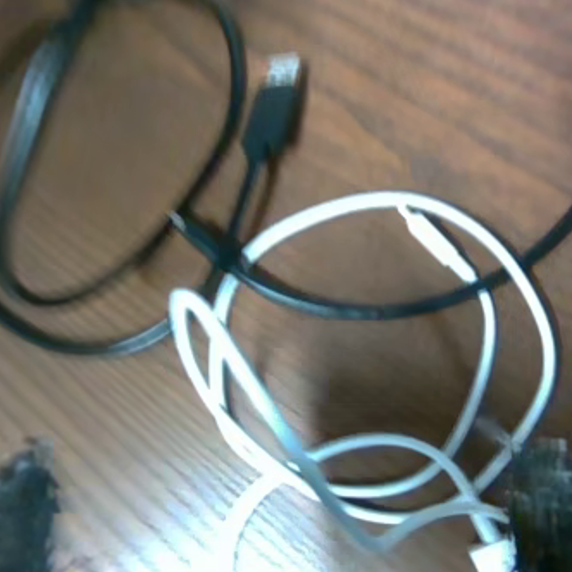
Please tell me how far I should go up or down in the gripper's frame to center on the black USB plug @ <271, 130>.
up: 43 mm
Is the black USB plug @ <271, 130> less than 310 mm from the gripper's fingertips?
yes
